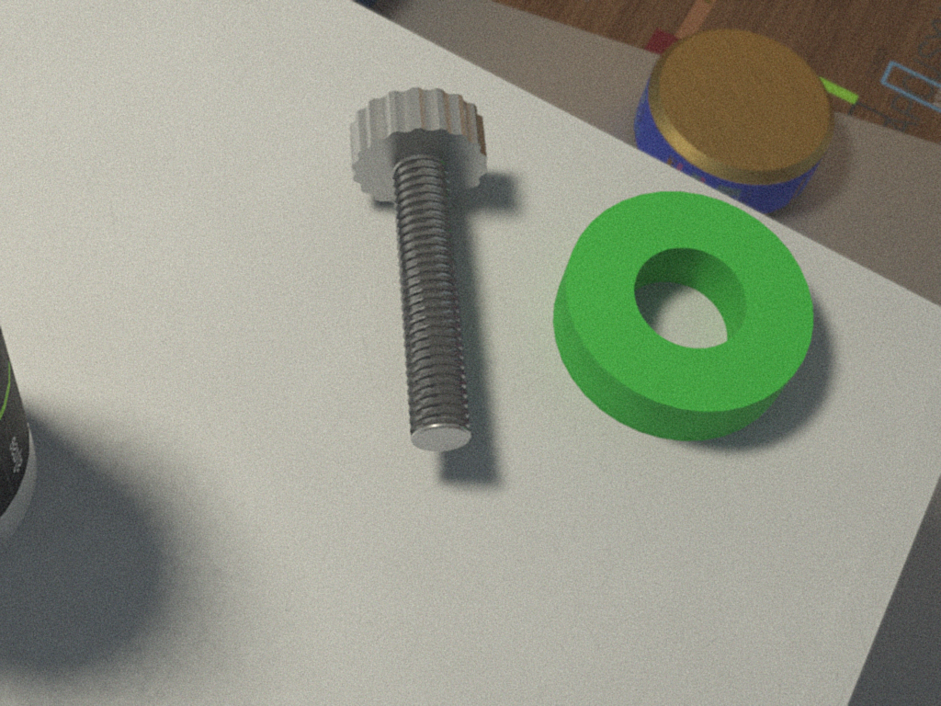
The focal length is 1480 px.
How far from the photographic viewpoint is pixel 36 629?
35.8 centimetres

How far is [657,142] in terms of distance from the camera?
0.645m

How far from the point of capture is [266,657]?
0.362m

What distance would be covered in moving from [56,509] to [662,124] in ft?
1.162

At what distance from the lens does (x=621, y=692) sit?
371 millimetres

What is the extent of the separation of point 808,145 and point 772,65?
1.74 inches

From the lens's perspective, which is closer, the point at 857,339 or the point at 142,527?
the point at 142,527

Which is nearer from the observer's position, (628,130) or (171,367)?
(171,367)

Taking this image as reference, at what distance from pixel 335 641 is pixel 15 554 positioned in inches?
3.24

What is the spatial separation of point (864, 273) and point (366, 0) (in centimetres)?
31.9

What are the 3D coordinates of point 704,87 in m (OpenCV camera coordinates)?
(0.103, -0.117, 0.649)

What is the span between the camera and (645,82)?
69.1 centimetres

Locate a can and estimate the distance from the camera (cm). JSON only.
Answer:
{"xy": [736, 116], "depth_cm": 64.4}

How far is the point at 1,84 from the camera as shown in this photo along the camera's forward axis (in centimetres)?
43.0

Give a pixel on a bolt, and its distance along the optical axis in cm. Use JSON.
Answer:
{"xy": [422, 176], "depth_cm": 40.3}

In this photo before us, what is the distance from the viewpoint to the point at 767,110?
648 mm

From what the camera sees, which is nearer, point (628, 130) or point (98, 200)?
point (98, 200)

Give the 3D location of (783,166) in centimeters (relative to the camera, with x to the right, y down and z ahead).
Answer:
(13.5, -8.0, 63.4)

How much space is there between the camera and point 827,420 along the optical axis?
416 mm
